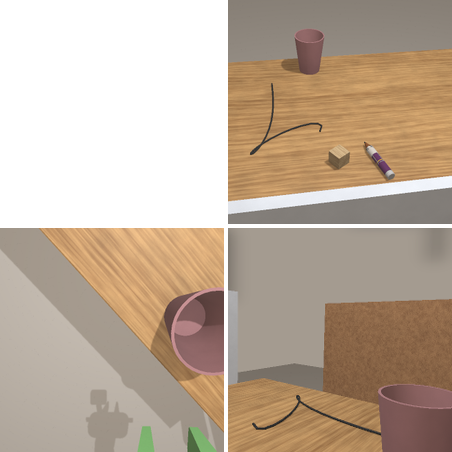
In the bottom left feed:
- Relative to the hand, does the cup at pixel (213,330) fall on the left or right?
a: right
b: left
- a
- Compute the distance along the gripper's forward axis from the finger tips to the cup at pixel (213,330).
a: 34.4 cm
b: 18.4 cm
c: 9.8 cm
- b
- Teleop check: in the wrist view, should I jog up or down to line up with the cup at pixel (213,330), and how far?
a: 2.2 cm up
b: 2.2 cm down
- a
